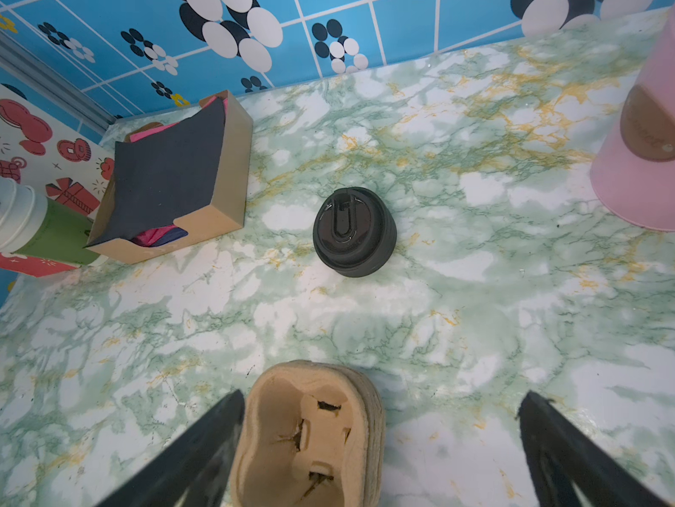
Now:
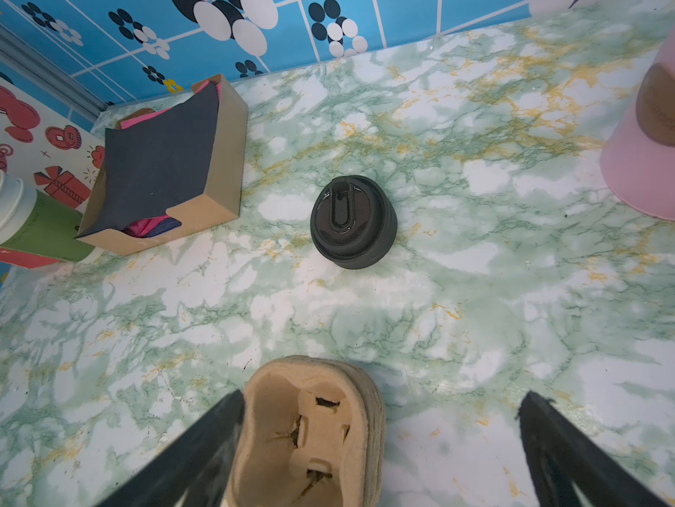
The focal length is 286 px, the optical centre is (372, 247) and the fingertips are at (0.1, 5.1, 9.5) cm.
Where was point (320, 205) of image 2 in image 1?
[322, 215]
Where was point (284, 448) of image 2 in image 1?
[287, 451]
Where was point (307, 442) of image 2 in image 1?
[309, 445]
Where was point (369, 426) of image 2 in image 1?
[370, 428]
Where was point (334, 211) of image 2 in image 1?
[336, 221]
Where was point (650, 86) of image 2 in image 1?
[632, 106]
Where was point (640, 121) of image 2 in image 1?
[624, 137]
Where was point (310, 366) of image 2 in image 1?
[312, 370]
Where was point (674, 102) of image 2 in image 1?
[654, 121]
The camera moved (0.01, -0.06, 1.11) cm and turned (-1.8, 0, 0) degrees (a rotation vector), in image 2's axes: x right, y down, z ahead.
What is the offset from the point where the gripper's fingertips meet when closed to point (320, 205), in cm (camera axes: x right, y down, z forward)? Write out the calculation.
Match in image 1: (322, 215)
Lens distortion: small
Without the rotation = (322, 215) rotated by (1.8, 0, 0) degrees = (322, 206)
Disparity in x = 322 - 320 = 2 px, too small to triangulate
Estimated depth ≈ 29.4 cm
Right of the camera ≈ -5.4 cm
Down from the camera ≈ -4.1 cm
Offset = (right, down, depth) - fingertips = (-5.4, -4.1, 29.4) - (0.1, 5.1, 9.5) = (-5.5, -9.2, 19.9) cm
Between the fingers? no
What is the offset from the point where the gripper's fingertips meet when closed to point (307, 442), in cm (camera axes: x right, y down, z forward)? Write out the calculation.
Match in image 1: (309, 445)
Lens distortion: small
Without the rotation = (309, 445) rotated by (1.8, 0, 0) degrees = (310, 432)
Disparity in y = 432 - 442 = -10 px
Pixels from centre = 432 - 247 = 185 px
Depth = (focal length * move down - pixels from centre * move ahead) / disparity = (286 * (-0.06) - 185 * 1.11) / (-10) = (-17.16 - 205.35) / (-10) = -222.51 / (-10) = 22.3 cm
Right of the camera ≈ -5.1 cm
Down from the camera ≈ 14.3 cm
Offset = (right, down, depth) - fingertips = (-5.1, 14.3, 22.3) - (0.1, 5.1, 9.5) = (-5.2, 9.2, 12.8) cm
Between the fingers? no
